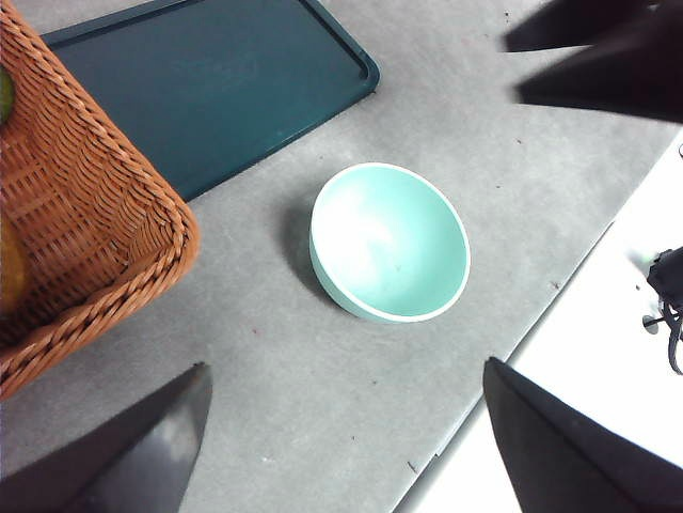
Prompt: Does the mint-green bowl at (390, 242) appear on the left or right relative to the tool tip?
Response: Right.

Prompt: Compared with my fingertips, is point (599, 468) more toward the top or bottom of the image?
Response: Bottom.

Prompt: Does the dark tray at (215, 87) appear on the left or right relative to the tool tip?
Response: Left.

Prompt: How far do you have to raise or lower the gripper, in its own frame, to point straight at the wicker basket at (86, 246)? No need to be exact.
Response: 3 cm down.

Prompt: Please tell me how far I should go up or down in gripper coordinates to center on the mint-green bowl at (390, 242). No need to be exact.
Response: 6 cm down.

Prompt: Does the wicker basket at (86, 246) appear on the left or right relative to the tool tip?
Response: Left.

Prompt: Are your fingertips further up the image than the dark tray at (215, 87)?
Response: No.

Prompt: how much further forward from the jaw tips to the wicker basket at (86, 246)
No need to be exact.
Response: 18 cm.

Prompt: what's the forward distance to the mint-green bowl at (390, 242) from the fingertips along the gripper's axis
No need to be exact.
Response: 28 cm.

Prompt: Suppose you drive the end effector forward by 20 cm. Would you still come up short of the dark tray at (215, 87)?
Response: Yes.

